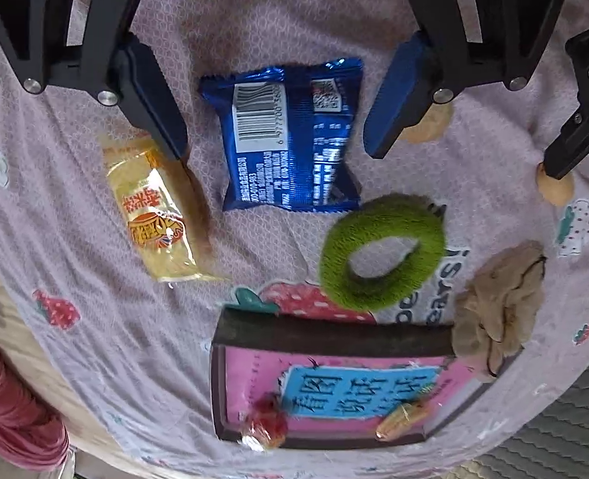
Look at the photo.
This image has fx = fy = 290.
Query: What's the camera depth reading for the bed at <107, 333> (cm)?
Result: 22.6
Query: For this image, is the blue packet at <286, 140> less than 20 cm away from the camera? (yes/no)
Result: yes
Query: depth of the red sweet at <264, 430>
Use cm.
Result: 24.4
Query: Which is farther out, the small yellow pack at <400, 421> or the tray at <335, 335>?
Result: small yellow pack
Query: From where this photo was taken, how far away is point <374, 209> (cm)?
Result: 14.5
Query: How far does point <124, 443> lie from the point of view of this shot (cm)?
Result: 45.7
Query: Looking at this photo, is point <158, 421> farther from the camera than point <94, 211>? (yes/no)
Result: yes
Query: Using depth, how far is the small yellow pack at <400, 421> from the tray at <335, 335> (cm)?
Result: 19.8
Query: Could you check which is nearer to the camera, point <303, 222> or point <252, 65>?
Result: point <252, 65>
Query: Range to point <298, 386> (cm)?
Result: 26.5
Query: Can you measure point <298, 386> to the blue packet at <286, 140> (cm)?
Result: 24.4
